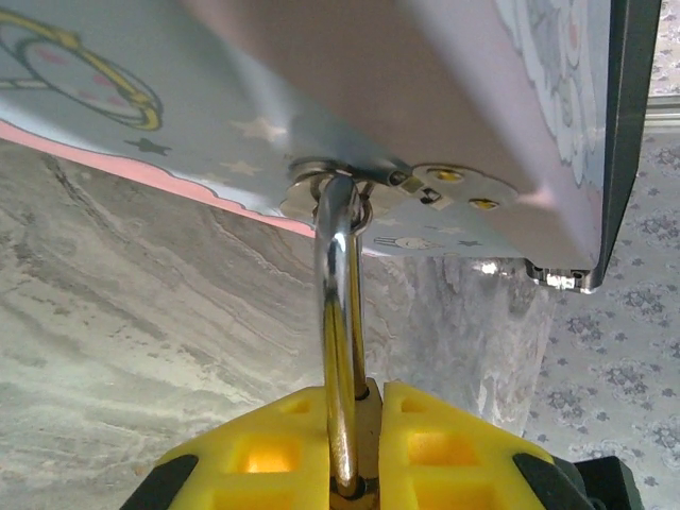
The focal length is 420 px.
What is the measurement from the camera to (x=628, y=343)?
55.1cm

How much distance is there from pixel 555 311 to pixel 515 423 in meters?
0.180

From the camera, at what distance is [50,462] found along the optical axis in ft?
0.344

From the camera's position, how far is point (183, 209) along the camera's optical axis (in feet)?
0.398

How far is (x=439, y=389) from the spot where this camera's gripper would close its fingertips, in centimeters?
22.7

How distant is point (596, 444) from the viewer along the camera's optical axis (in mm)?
530

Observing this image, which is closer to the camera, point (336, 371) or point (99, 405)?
point (336, 371)

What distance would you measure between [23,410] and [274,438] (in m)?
0.069

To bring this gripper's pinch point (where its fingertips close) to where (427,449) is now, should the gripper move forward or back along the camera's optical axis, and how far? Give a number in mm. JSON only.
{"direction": "back", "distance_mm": 23}

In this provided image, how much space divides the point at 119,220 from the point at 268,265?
57mm

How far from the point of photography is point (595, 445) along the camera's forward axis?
530mm

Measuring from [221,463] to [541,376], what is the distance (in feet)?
2.051

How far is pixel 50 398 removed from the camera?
0.102 m

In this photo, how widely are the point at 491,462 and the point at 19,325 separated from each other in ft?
0.334

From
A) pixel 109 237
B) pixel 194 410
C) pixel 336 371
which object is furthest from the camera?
pixel 194 410

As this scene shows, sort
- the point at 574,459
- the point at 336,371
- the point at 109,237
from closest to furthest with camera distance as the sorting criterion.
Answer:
the point at 336,371 < the point at 109,237 < the point at 574,459

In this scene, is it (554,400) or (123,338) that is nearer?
(123,338)

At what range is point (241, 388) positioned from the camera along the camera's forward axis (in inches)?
6.07

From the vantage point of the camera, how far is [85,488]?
0.114m

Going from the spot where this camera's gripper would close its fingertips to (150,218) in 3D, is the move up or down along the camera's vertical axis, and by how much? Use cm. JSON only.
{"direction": "up", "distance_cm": 4.5}

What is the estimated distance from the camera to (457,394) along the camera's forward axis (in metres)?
0.331

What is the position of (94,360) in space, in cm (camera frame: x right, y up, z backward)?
(-6.4, -2.8, -10.9)

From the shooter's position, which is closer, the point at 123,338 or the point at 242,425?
the point at 242,425

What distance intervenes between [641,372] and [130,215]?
2.094ft

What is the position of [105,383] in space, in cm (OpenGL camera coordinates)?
(-6.3, -3.5, -11.2)

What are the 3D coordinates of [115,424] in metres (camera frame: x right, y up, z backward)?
(-0.063, -0.048, -0.117)

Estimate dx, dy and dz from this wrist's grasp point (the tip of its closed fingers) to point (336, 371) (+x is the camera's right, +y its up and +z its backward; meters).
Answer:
(-0.002, 0.015, 0.023)
